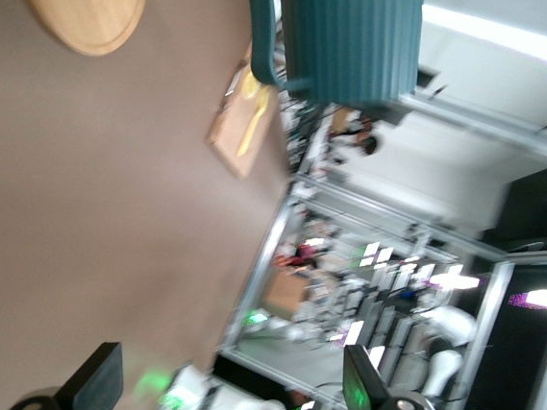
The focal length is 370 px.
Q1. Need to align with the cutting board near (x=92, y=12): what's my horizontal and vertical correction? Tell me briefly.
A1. The move is 13.7 cm left and 22.2 cm up.

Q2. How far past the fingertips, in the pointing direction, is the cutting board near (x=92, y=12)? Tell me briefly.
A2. Approximately 18.3 cm.

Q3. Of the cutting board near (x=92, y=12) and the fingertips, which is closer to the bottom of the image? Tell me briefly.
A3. The fingertips are nearer the bottom of the image than the cutting board near (x=92, y=12).

